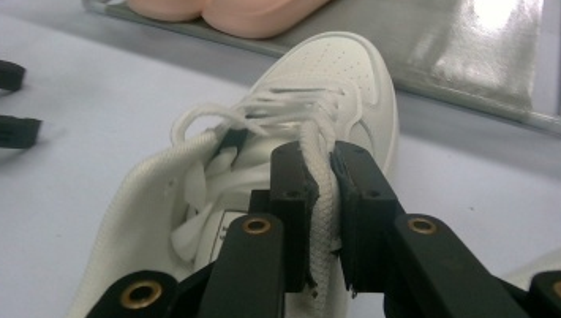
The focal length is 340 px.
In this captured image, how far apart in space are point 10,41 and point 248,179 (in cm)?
38.6

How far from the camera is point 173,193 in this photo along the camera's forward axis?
122mm

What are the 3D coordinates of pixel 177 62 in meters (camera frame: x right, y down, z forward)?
(-0.096, -0.090, 0.321)

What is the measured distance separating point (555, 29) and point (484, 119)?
0.15 m

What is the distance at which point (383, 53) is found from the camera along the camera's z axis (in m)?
0.30

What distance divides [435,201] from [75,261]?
8.83 inches

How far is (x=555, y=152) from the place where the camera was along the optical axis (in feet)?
0.75

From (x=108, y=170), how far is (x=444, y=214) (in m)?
0.23

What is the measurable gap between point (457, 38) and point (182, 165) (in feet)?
0.97

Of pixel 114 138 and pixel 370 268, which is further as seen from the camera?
pixel 114 138

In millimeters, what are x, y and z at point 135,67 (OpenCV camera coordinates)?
(-136, -86, 322)

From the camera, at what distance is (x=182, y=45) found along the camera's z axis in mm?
338

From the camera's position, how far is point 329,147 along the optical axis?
0.12 metres

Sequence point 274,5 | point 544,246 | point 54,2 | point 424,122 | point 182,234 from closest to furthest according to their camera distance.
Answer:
1. point 182,234
2. point 544,246
3. point 424,122
4. point 274,5
5. point 54,2

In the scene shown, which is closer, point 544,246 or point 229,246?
point 229,246

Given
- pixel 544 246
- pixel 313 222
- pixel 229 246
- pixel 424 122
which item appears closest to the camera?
pixel 229 246

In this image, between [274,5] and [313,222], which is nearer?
[313,222]

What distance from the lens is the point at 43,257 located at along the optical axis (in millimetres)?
214

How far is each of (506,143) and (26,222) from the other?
33.2 centimetres

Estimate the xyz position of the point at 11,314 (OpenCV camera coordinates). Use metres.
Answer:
(-0.149, 0.086, 0.194)

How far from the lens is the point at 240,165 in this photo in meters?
0.15

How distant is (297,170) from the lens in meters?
0.09

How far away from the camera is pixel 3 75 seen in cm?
30.1
